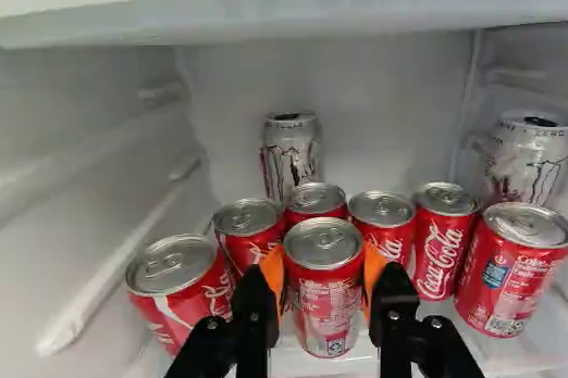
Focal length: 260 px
- Let me know the depth of the wider red can at x=249, y=226.
(a) 30.0 centimeters
(b) 19.3 centimeters
- b
- I'd like the real length of the foremost red can at x=522, y=241, please.
(a) 1.4 centimeters
(b) 10.8 centimeters
(c) 2.7 centimeters
(d) 5.4 centimeters
- b
- Estimate how far from the lens the red drink can at x=447, y=209 is.
(a) 20.5 centimeters
(b) 107.4 centimeters
(c) 61.8 centimeters
(d) 35.6 centimeters
- a
